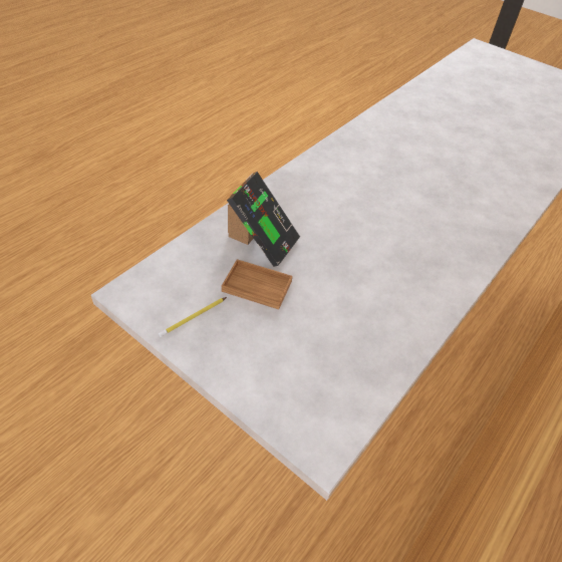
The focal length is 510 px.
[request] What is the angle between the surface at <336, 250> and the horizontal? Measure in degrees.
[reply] Roughly 0°.
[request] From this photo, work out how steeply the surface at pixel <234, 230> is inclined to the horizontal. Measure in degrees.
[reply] Roughly 90°.
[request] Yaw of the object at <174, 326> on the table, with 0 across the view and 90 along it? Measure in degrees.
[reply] Roughly 40°.
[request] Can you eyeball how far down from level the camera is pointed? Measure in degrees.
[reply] Roughly 48°.
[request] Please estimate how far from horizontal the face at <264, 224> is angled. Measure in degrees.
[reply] Roughly 49°.
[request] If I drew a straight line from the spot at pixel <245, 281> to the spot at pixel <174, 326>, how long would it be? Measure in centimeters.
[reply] Roughly 16 cm.
